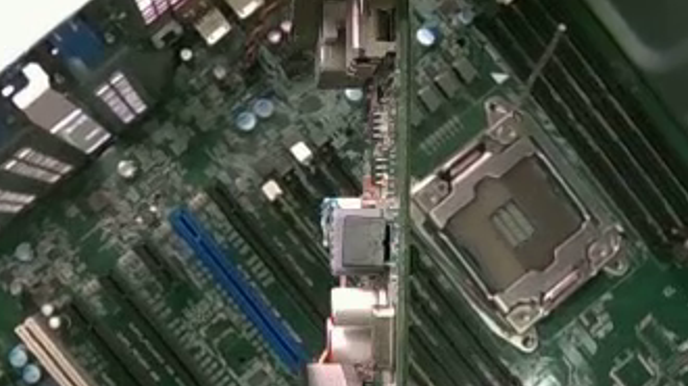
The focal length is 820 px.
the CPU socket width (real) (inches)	3.3
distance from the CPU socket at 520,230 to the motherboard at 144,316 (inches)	6.9
